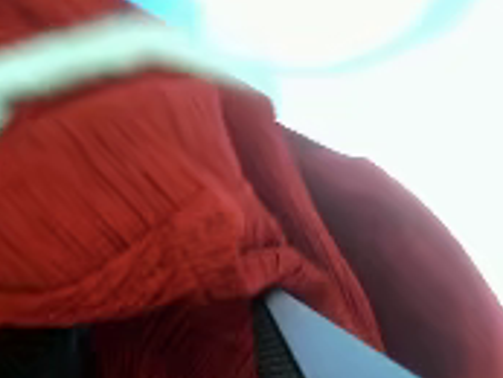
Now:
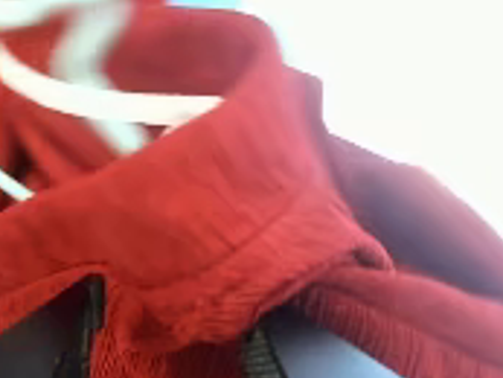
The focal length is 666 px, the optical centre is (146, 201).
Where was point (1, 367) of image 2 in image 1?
on the gripper
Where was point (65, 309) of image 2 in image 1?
on the gripper
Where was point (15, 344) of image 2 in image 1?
on the gripper
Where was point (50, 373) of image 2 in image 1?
on the gripper
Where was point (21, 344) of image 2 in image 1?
on the gripper
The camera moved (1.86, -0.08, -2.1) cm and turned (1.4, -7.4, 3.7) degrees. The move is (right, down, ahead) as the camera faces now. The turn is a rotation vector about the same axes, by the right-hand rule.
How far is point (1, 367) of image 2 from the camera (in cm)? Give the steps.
Match in image 1: it moves with the camera, so can't triangulate
Estimated depth ≈ 11.2 cm
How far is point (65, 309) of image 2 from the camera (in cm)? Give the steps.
Match in image 1: it moves with the camera, so can't triangulate
Estimated depth ≈ 13.9 cm
